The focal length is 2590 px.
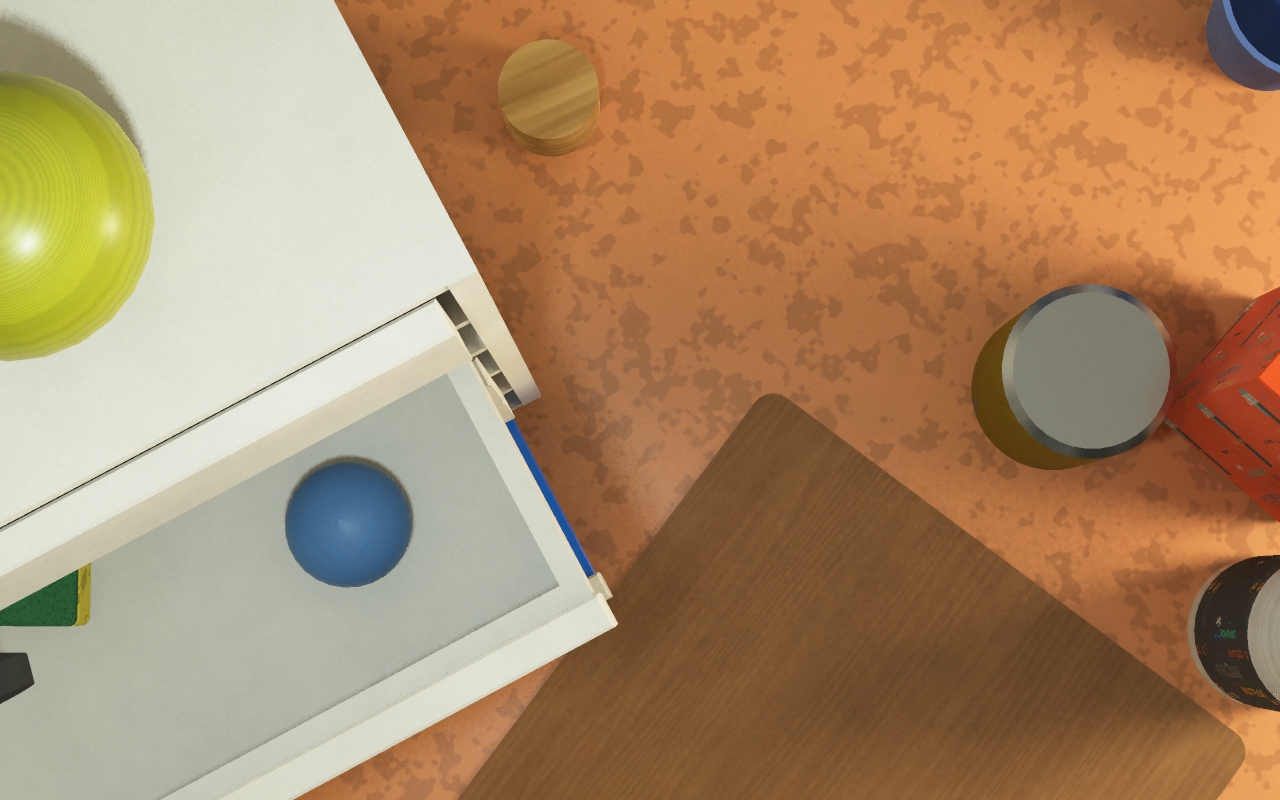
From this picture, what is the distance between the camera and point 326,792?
1.18 meters

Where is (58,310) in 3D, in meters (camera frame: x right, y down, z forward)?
(-0.151, -0.023, 0.671)

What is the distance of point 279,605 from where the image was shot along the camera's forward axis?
900 millimetres

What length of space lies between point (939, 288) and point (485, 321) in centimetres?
40.8

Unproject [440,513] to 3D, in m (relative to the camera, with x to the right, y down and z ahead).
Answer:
(-0.070, 0.040, 0.903)

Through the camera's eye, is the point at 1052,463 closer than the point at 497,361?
No

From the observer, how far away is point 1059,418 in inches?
42.73

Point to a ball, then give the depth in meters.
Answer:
[348,524], 0.860 meters

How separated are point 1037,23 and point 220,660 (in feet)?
1.73

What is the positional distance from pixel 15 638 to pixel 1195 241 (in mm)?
584

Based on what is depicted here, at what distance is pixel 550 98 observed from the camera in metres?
1.16

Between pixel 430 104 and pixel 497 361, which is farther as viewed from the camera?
pixel 430 104

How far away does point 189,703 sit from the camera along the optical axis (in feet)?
2.95

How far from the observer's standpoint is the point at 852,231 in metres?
1.20

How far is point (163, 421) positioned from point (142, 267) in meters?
0.05

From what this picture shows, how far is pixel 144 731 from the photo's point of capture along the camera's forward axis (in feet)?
2.94

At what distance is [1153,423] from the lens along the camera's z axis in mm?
1086

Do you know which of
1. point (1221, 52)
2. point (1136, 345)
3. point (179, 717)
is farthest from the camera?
point (1221, 52)
